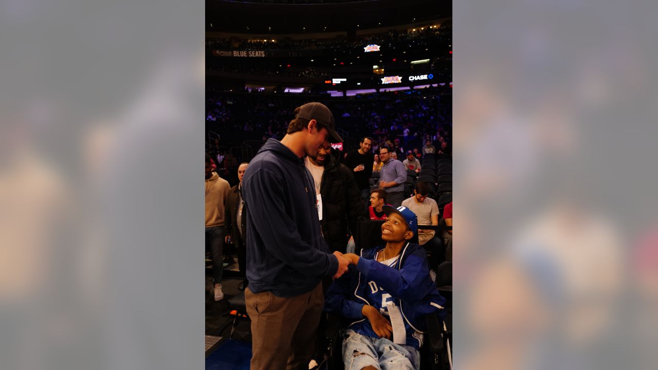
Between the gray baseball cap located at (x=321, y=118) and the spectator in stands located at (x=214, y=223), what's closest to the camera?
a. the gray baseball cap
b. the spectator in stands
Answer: a
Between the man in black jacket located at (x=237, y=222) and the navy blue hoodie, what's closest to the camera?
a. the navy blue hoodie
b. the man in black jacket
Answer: a
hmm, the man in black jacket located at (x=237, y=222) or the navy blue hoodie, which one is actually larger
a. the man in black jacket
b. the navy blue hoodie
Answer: a
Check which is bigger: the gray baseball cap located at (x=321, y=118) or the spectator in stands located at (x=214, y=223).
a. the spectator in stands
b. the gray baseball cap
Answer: a
